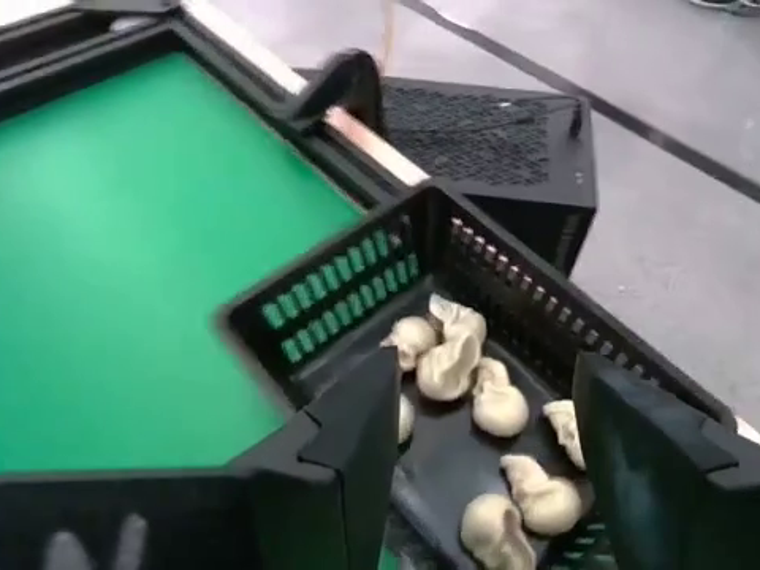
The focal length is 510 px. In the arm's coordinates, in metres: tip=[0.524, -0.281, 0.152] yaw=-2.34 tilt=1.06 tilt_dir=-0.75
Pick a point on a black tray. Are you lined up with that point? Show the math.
Black tray: at (306, 323)
Spot straight below the gripper: (479, 508)
Error right in the picture ~ -0.068 m
Error up in the picture ~ 0.068 m
Picture right, in the arm's axes = (cos(yaw), sin(yaw)) = (cos(-2.34), sin(-2.34)) = (-0.696, -0.718)
Picture up, in the arm's axes = (-sin(yaw), cos(yaw)) = (0.718, -0.696)
Move = error right * picture right + error up * picture up = -0.068 * (-0.696, -0.718) + 0.068 * (0.718, -0.696) = (0.096, 0.001) m
Goal = tip + move = (0.524, -0.281) + (0.096, 0.001) = (0.620, -0.280) m
Length of the move = sqrt(0.096**2 + 0.001**2) = 0.096 m
Lined up (within 0.02 m)? 0.096 >= 0.02, so no
